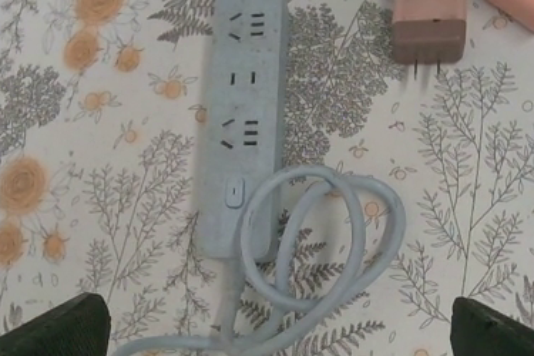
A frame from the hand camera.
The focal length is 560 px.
Teleop check — nudging the hand 9.6 centimeters forward, would it still be short of the grey power strip at (239, 108)? (Y/N) Y
So is the grey power strip at (239, 108) left of the fingers, or right of them? left
